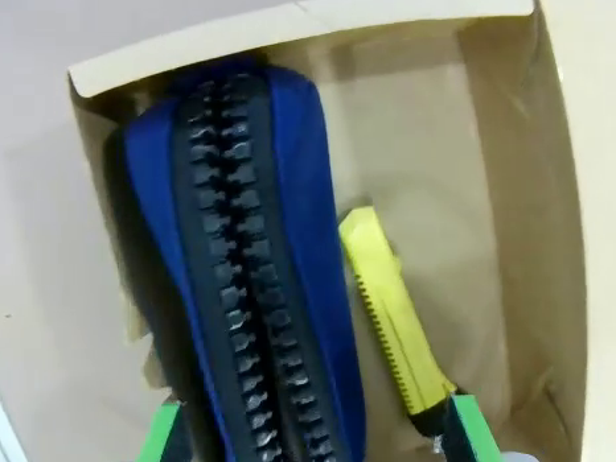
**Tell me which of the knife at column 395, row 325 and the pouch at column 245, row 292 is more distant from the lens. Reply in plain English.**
I'd go with the knife.

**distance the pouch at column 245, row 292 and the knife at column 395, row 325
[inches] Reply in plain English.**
Roughly 4.5 inches in a straight line.

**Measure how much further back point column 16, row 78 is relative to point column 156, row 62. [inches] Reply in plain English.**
Just about 2.9 inches.

